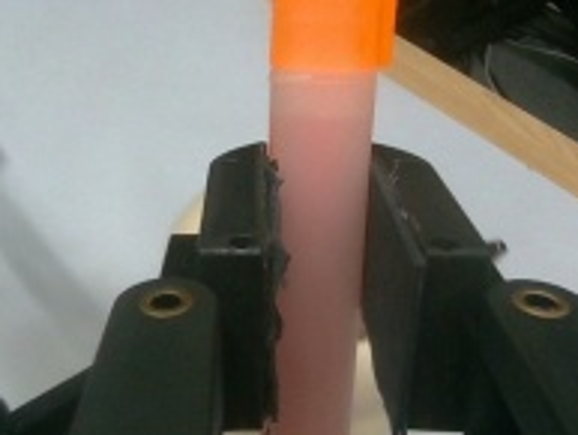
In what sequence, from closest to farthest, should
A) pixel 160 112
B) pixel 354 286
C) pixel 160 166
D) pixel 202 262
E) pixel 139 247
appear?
1. pixel 202 262
2. pixel 354 286
3. pixel 139 247
4. pixel 160 166
5. pixel 160 112

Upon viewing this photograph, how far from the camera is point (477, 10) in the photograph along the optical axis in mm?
1773

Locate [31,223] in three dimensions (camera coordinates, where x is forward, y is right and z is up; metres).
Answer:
(0.335, -0.135, -0.003)

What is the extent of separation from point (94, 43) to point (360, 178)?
417mm

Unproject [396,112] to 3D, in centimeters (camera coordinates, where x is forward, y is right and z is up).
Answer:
(47.2, 7.7, 7.6)

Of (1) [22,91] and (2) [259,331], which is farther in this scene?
(1) [22,91]

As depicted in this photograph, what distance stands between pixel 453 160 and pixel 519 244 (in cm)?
7.5

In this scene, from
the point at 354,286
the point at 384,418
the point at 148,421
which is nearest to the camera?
the point at 148,421

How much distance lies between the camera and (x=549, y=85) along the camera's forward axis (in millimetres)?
1828

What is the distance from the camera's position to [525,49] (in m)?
1.952

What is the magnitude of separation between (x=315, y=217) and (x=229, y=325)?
0.073ft

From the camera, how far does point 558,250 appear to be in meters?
0.402

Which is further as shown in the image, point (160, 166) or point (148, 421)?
point (160, 166)

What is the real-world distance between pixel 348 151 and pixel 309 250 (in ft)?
0.050

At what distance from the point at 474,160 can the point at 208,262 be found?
1.314 ft

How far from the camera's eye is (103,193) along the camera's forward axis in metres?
0.360

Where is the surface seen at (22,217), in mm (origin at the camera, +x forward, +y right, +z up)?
(336, -141, 0)

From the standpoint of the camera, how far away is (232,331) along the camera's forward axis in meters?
0.078

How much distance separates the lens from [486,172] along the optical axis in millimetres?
443

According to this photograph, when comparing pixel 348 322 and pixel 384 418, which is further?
pixel 384 418

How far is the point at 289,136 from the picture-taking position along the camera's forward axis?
0.091m

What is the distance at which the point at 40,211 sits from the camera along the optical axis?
0.342 m
